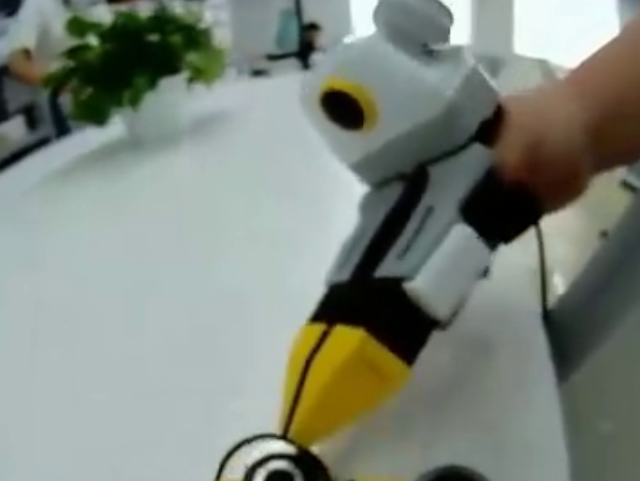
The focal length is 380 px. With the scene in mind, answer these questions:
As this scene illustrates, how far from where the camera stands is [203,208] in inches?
15.67

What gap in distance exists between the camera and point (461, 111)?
0.455ft

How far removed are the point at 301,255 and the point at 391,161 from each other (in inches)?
5.82

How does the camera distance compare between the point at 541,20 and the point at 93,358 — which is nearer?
the point at 93,358

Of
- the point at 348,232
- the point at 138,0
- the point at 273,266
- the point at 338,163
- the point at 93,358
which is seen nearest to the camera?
the point at 93,358

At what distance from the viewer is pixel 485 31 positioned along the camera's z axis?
3.92 metres

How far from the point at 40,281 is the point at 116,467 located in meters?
0.24

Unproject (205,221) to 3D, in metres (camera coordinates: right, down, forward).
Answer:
(-0.112, -0.021, 0.370)

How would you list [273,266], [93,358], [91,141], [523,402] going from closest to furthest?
1. [523,402]
2. [93,358]
3. [273,266]
4. [91,141]

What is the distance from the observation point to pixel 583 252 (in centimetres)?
163.3

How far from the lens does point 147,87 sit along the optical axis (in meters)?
0.62

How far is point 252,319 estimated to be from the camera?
0.796 feet

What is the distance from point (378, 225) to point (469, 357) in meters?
0.10

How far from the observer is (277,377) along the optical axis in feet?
0.66

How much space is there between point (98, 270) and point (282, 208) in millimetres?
187

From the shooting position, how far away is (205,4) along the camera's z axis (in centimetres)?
329.4

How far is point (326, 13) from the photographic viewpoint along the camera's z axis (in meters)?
4.21

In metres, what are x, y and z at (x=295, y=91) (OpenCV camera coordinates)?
(-0.064, -0.441, 1.073)

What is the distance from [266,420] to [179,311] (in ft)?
0.37

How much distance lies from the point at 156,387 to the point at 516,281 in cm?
26.0

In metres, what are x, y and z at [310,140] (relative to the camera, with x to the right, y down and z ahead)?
(-0.014, -0.158, 0.591)

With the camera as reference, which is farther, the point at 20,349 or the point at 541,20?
the point at 541,20

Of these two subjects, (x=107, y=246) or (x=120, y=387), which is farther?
(x=107, y=246)
